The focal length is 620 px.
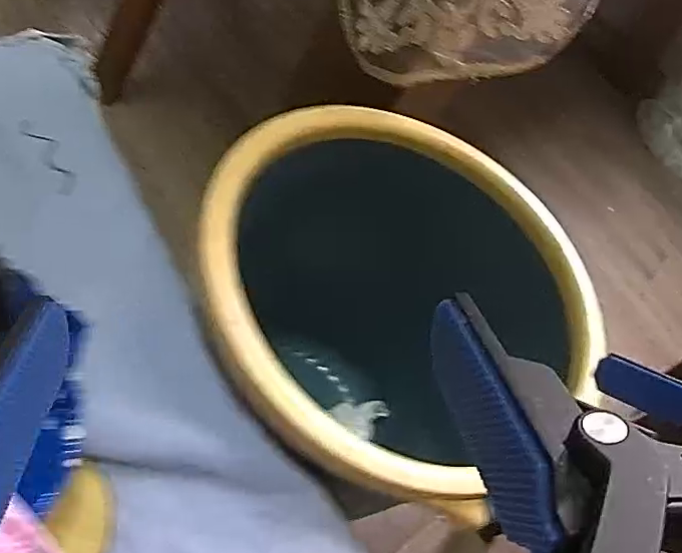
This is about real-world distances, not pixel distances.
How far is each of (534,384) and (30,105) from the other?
1.083 feet

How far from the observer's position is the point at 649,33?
50.94 inches

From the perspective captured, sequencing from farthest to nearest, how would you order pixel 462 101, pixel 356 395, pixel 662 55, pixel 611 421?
pixel 662 55, pixel 462 101, pixel 356 395, pixel 611 421

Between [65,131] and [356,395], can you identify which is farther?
[356,395]

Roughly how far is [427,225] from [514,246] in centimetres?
6.8

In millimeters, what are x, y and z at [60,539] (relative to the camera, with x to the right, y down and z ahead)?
(-107, 112, 217)

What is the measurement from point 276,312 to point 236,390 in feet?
0.85

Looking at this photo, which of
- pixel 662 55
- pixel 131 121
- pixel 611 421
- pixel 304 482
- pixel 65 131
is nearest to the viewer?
pixel 611 421

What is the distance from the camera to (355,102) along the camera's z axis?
46.3 cm

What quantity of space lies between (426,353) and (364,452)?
0.27 meters

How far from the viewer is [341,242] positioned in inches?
18.88

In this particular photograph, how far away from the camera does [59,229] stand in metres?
0.29

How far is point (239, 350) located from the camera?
268mm

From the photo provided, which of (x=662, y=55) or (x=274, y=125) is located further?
(x=662, y=55)

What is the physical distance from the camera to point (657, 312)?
913 millimetres

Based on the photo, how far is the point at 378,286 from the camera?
1.695ft

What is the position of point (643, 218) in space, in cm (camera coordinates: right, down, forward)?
(57.1, -8.3, 106.1)

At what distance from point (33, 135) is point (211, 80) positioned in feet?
1.67

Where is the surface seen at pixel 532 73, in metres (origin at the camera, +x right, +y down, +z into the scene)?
(0.410, -0.405, 1.199)

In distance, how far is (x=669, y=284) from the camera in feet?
3.20

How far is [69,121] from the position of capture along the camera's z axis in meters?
0.33

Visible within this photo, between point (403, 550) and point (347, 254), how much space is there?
0.28 m
